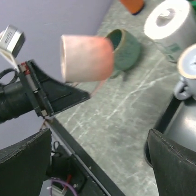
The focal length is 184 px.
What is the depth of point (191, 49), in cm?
30.9
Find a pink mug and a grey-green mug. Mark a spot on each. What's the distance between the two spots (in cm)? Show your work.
Pink mug: pixel (86, 58), depth ≈ 31.7 cm
Grey-green mug: pixel (123, 44), depth ≈ 47.3 cm
Offset in the image plane ≈ 11.4 cm
Depth offset = 47.3 − 31.7 = 15.6 cm
Straight-line distance = √(offset in the image plane² + depth offset²) = √(11.4² + 15.6²) = 19.3 cm
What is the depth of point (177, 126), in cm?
38.3
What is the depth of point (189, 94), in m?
0.368
